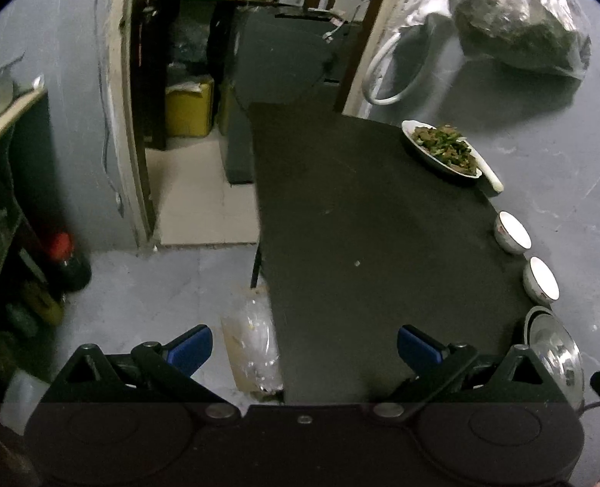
red-capped bottle (x, y): (70, 259)
closest to lens, the point at (150, 268) or the yellow container at (188, 110): the point at (150, 268)
